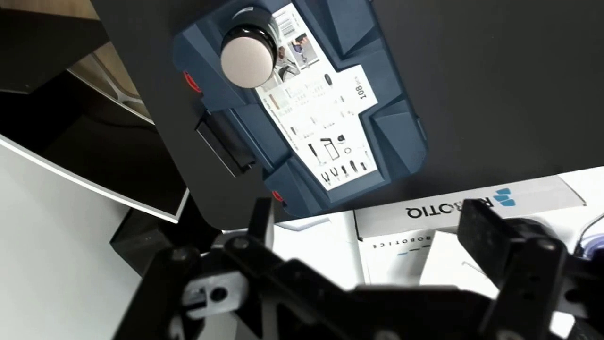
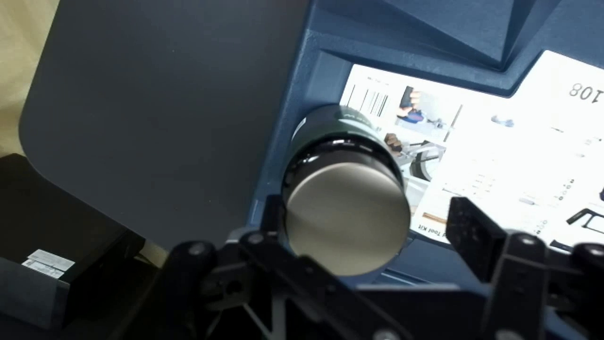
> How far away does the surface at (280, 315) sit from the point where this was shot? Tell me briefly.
Around 99 millimetres.
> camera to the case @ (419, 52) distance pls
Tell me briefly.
232 millimetres from the camera.
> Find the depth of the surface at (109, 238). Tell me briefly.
The depth is 1053 millimetres.
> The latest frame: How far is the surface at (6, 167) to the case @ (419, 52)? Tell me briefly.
It comes to 1450 millimetres.
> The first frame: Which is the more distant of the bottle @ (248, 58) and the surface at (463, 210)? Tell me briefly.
The farther one is the bottle @ (248, 58).
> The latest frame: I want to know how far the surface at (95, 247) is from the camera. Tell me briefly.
994 millimetres.
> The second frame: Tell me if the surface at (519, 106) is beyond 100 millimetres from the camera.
yes
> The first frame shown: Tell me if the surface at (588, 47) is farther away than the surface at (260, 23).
yes
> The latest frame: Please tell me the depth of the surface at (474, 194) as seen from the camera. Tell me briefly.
The camera is 264 millimetres from the surface at (474, 194).
